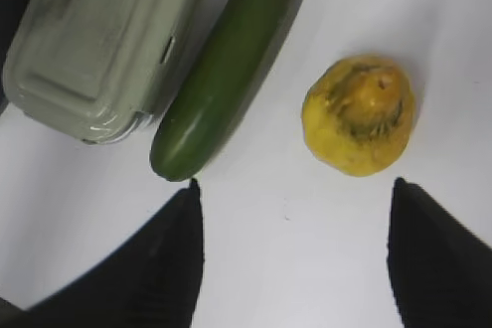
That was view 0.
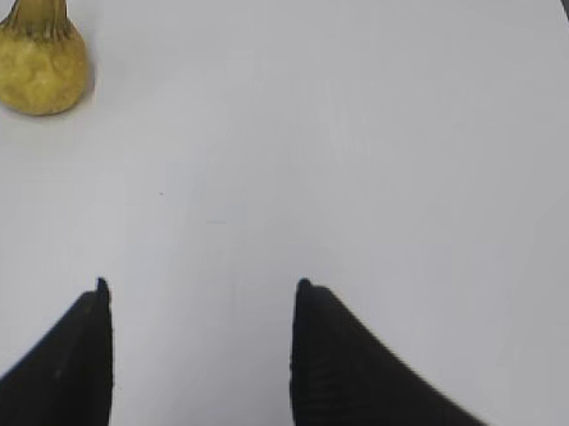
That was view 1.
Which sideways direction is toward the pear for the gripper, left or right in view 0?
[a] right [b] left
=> [a] right
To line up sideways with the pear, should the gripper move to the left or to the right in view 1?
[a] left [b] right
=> [a] left
